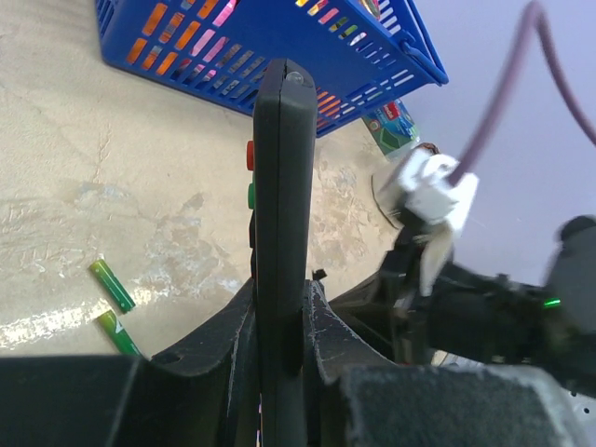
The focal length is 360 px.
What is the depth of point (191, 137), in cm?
38.9
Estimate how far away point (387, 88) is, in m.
0.472
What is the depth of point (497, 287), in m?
0.221
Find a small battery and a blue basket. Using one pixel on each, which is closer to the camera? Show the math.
Small battery: at (102, 272), depth ≈ 26.1 cm
Blue basket: at (365, 60), depth ≈ 40.7 cm
Depths: 26.1 < 40.7
Closer to the camera: small battery
